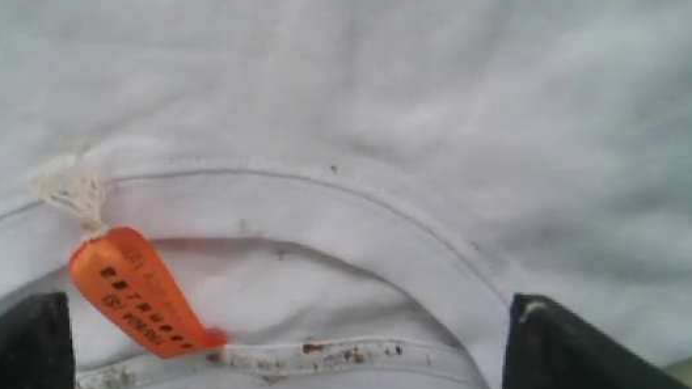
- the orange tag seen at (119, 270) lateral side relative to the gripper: left
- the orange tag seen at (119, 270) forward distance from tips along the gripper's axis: 1.2in
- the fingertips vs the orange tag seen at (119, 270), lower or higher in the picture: lower
